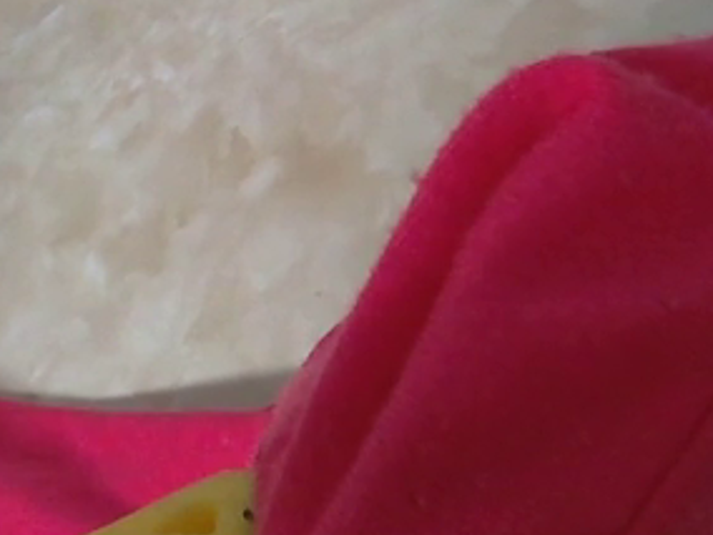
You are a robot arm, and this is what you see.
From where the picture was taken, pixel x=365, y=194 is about 12.3 inches away.
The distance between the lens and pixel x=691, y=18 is 10.6 inches.
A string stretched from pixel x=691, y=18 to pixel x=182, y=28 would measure 7.9 inches.
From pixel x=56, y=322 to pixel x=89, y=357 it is 1.0 inches.
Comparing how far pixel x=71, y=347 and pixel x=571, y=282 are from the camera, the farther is pixel x=71, y=347.
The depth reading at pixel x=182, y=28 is 15.2 inches.
